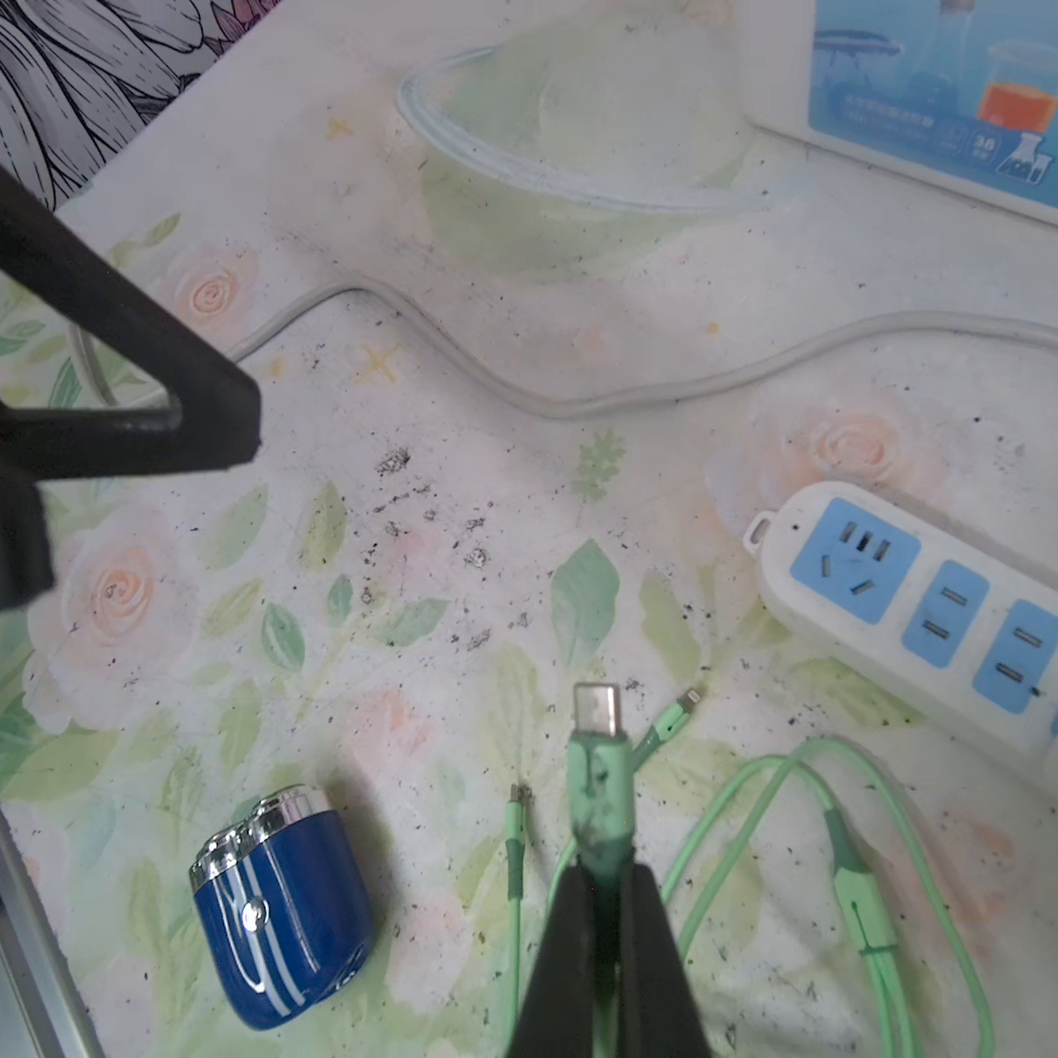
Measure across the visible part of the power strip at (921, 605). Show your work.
Actual span: about 5.8 cm
Opposite edges: (880, 684), (957, 539)
Apparent span = sqrt((957 - 880)^2 + (684 - 539)^2) = 164 px
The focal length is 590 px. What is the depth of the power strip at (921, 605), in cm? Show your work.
Distance from the camera = focal length * actual span / apparent span = 590 * 5.8 / 164 = 20.9 cm
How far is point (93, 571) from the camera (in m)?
0.316
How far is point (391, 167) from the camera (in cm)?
36.6
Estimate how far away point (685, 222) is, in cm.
30.7
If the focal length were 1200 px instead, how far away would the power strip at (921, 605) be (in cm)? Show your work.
Distance from the camera = focal length * actual span / apparent span = 1200 * 5.8 / 164 = 42.4 cm
